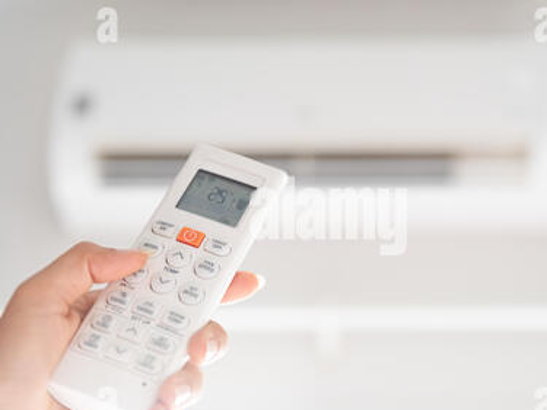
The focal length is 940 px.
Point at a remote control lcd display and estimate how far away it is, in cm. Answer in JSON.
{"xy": [216, 197], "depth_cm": 48.4}
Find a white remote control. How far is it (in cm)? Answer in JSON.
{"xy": [165, 291], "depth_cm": 46.0}
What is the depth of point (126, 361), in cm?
44.1
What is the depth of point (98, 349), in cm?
44.4
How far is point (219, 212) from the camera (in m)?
0.480
